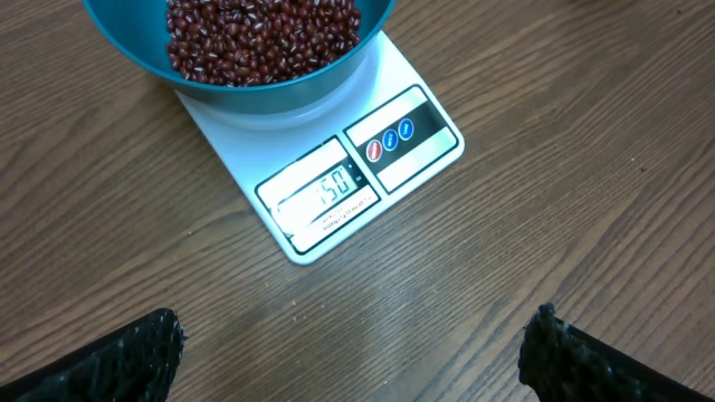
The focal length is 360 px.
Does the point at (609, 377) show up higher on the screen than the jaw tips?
No
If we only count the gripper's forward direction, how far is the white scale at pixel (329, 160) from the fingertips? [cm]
16.6 centimetres
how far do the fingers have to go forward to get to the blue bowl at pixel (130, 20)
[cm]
15.8 centimetres
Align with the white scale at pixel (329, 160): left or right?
Left
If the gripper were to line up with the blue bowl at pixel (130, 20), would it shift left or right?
Left
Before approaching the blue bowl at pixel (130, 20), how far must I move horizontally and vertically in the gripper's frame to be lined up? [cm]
Left: 13.0 centimetres; up: 7.5 centimetres
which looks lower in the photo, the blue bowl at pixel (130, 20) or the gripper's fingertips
The gripper's fingertips
